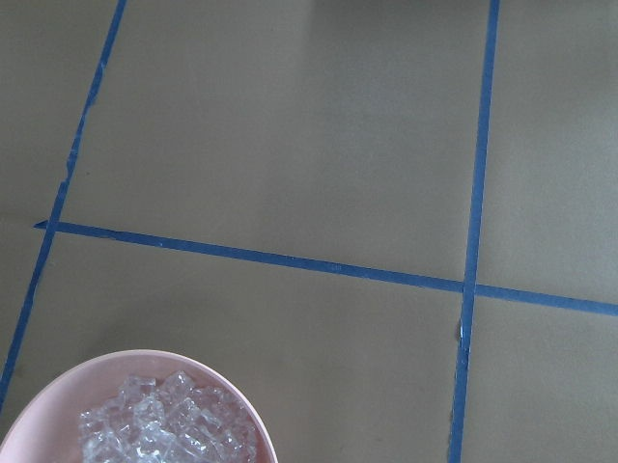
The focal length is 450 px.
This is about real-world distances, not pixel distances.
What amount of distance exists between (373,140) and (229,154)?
0.143 meters

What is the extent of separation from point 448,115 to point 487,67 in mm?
67

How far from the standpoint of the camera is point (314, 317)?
1.321 ft

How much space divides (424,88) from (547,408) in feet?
1.030

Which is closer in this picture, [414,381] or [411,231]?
[414,381]

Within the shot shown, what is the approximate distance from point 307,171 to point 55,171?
0.841ft

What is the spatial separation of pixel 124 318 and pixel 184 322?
0.189 feet

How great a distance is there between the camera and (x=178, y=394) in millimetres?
356

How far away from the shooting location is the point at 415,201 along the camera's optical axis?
1.386 ft

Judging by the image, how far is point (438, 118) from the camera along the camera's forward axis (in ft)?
1.445

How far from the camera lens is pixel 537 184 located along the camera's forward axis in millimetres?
419

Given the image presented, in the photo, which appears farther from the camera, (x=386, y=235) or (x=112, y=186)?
(x=112, y=186)

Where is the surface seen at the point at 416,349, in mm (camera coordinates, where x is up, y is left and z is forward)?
(-105, -93, 391)

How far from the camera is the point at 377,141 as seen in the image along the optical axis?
0.439m

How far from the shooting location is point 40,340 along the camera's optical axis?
0.413 metres

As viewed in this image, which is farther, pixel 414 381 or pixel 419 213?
pixel 419 213

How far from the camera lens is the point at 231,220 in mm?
429

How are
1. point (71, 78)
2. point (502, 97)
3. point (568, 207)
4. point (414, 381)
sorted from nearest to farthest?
point (414, 381) → point (568, 207) → point (502, 97) → point (71, 78)

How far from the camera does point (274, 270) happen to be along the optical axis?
41.5cm

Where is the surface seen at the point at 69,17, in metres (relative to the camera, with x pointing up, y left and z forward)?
(0.237, 0.269, 0.497)

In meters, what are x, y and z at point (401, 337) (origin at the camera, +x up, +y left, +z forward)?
(-0.095, -0.080, 0.394)

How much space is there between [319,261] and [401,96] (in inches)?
7.34

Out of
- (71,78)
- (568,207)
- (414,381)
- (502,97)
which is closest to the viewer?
(414,381)
